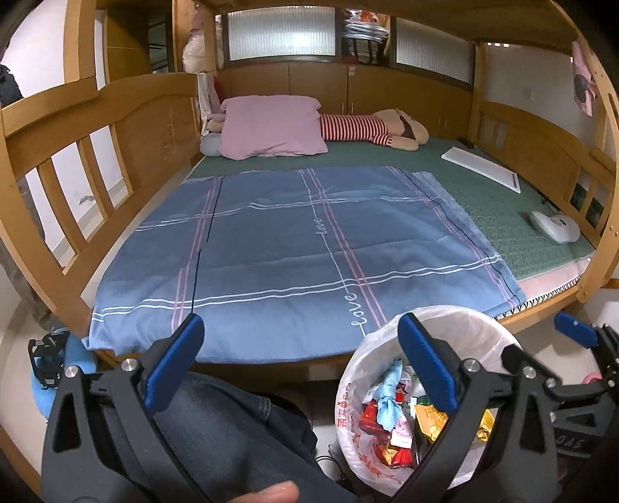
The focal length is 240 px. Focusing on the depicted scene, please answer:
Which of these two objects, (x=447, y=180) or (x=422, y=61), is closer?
(x=447, y=180)

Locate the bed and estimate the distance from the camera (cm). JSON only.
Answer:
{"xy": [310, 240], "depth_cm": 53.8}

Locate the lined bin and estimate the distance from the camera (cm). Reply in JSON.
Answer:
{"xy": [476, 321], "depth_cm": 27.8}

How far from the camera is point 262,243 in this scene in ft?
1.748

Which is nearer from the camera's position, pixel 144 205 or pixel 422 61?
pixel 144 205

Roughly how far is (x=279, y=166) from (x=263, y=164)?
79 millimetres

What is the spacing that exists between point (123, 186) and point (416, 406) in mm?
856

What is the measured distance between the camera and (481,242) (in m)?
0.517

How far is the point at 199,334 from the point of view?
0.102 m

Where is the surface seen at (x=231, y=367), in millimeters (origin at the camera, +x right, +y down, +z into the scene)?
(-113, 194, 348)

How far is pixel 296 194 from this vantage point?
708 millimetres

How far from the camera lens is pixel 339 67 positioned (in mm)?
1202

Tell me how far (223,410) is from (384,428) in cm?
23.6

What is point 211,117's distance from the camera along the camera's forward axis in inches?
42.04

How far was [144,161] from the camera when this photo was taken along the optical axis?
2.056ft

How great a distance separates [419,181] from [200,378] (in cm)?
89.1

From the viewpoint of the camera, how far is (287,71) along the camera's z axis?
1.216 metres

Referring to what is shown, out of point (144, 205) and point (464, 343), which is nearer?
point (464, 343)

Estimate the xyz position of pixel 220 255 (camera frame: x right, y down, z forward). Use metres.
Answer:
(-0.177, 0.013, 0.506)

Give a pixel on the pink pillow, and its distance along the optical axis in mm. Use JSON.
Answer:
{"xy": [271, 128], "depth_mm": 997}
